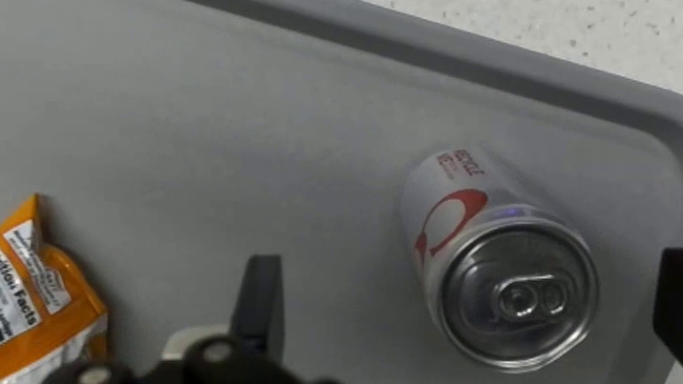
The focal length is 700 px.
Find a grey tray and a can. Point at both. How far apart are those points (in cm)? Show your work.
Grey tray: pixel (33, 54), depth ~ 30.0 cm
Can: pixel (505, 264), depth ~ 22.4 cm
Offset across the image ~ 20.3 cm
Depth offset = 30.0 - 22.4 = 7.6 cm
Straight-line distance = sqrt(offset across the image**2 + depth offset**2) = sqrt(20.3**2 + 7.6**2) = 21.7 cm
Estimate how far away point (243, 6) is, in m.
0.290
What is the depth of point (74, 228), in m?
0.324
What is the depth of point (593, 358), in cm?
35.5
